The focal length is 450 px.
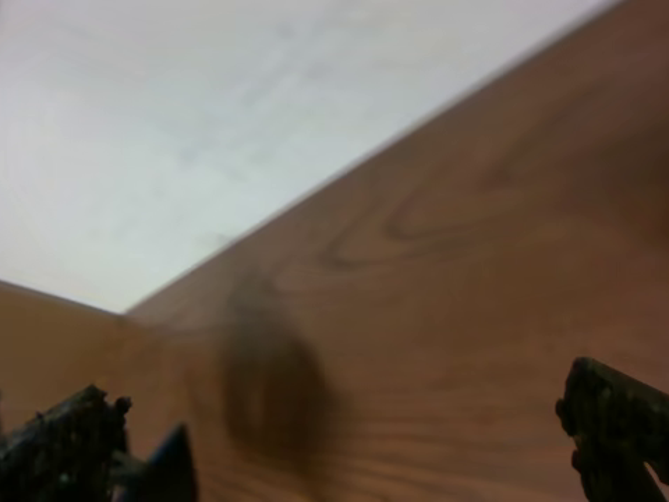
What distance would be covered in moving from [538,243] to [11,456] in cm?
31.1

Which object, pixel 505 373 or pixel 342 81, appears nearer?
pixel 505 373

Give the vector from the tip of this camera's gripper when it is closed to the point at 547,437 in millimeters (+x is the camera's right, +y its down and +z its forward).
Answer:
(125, 72, 167)

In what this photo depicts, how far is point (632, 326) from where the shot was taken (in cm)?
25.1

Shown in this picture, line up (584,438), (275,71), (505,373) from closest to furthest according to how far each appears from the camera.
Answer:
(584,438) < (505,373) < (275,71)

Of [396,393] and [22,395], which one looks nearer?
[396,393]

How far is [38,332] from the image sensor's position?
0.884m

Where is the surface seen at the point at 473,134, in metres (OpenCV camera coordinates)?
(0.120, -0.101, 0.395)

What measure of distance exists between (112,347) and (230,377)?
1.780 ft

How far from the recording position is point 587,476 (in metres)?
0.088

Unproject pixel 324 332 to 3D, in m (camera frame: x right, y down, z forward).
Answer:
(-0.011, 0.080, 0.444)

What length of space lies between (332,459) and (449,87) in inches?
13.42

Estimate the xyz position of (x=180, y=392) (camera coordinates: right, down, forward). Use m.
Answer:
(-0.216, 0.198, 0.628)

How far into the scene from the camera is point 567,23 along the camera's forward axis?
1.169ft

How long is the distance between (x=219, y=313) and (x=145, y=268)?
22.6cm

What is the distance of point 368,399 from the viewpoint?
37.1cm

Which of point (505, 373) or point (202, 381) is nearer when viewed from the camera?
point (505, 373)

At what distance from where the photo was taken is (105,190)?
1.888 feet

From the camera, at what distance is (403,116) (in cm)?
44.6

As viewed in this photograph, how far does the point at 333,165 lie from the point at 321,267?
0.385 feet

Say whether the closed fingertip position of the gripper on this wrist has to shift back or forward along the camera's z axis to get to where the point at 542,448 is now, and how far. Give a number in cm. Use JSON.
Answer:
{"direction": "forward", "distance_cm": 16.6}

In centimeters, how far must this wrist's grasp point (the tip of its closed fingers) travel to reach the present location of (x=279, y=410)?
38.1

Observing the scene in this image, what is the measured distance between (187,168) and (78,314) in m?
0.606

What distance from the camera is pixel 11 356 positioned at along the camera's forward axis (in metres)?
0.841

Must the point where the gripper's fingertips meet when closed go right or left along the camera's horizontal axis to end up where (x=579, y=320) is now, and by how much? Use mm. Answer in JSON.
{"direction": "right", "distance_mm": 149}

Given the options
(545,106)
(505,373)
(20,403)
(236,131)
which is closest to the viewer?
(505,373)

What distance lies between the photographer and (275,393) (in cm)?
46.5
